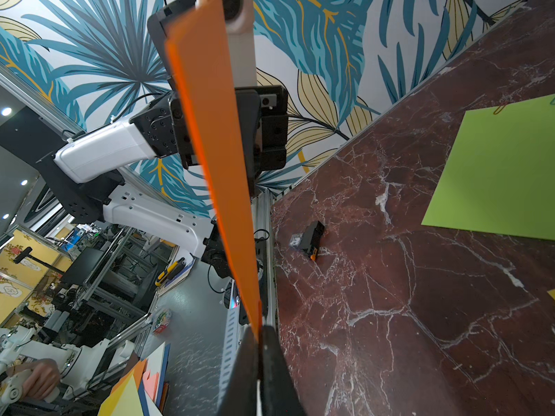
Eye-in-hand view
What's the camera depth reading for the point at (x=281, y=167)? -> 0.231 metres.
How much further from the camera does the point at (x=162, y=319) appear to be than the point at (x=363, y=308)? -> 0.334 metres.
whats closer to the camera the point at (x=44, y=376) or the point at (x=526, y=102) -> The point at (x=526, y=102).
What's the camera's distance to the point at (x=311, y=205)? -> 0.561 metres.
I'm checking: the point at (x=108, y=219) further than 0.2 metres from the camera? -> Yes.
